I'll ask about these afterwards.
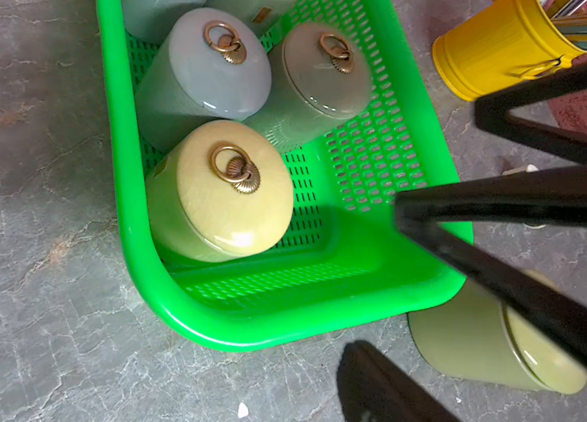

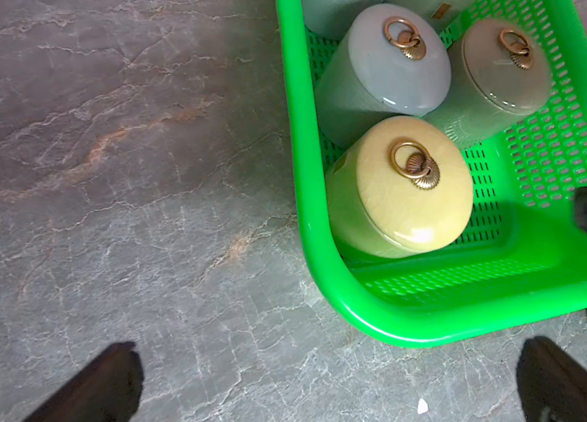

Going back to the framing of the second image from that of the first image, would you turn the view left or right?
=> left
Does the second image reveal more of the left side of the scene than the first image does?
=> yes
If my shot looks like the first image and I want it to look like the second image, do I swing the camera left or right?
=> left
